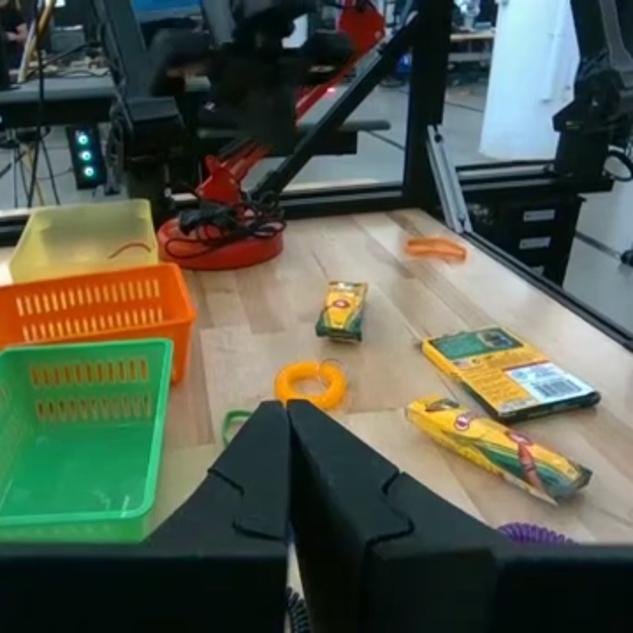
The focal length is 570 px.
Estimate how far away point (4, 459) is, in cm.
33.7
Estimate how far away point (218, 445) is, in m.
0.356
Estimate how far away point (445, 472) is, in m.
0.324
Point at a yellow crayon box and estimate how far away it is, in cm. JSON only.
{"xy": [473, 436], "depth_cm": 31.7}
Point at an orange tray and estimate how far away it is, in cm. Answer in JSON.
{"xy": [115, 305], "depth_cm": 47.7}
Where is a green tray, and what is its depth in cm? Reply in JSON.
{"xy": [41, 468], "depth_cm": 34.5}
